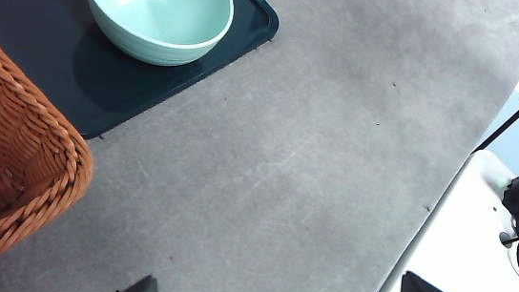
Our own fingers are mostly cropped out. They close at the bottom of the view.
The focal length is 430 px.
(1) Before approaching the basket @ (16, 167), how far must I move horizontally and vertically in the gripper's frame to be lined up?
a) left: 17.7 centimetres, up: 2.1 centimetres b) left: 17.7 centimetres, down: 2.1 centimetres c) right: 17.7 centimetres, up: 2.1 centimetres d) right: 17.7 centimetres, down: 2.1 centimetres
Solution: b)
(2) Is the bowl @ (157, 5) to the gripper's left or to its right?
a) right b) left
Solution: b)
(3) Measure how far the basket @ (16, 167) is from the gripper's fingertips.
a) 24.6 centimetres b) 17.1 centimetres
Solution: a)
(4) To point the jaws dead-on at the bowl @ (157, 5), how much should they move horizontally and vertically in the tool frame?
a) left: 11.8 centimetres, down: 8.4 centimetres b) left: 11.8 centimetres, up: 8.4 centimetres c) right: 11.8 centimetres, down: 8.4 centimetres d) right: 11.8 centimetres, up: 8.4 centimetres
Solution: b)
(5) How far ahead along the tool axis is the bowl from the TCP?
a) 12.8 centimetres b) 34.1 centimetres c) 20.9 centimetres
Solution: b)
